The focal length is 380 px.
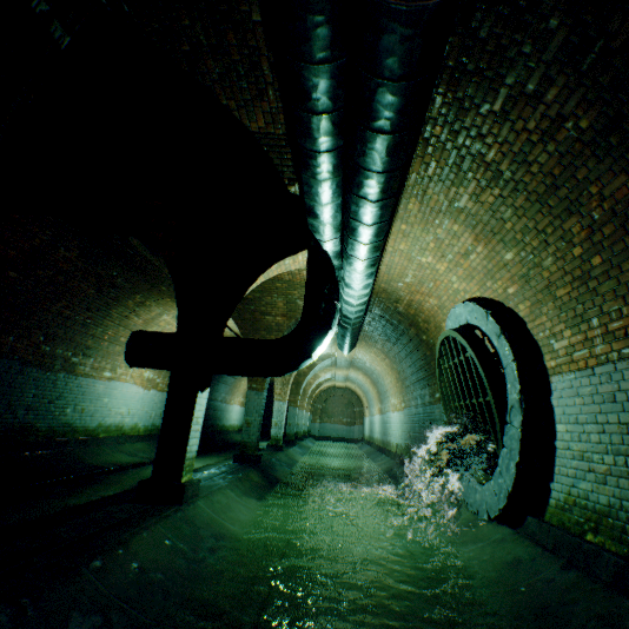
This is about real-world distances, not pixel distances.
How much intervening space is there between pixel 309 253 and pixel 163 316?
8189 millimetres

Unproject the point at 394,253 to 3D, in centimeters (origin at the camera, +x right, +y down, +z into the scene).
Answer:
(155, -119, 718)

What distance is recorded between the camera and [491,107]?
3.52 metres

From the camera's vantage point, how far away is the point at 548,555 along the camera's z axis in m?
4.06

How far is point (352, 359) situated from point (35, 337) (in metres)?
13.7

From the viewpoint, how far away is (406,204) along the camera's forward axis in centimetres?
555

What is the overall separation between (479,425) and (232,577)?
422 centimetres

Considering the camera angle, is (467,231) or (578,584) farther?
(467,231)

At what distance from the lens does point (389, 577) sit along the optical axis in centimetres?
445

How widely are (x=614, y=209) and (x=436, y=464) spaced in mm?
7811

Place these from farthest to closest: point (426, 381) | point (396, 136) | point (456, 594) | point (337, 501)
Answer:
point (426, 381) > point (337, 501) > point (456, 594) > point (396, 136)

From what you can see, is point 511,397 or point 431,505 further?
point 431,505

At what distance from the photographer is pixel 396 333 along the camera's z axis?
11.6 m

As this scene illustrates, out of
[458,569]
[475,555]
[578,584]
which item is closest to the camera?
[578,584]

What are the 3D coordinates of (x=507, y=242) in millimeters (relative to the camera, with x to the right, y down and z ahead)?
(2529, -955, 4774)

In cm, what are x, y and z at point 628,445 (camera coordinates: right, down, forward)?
(278, 116, 327)

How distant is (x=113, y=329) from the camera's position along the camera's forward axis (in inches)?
450

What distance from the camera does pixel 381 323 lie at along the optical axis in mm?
11693

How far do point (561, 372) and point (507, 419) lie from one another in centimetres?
109

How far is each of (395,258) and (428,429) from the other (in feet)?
18.0

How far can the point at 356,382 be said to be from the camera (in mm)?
27424

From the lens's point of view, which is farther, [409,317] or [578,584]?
[409,317]

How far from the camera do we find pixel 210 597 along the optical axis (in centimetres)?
334
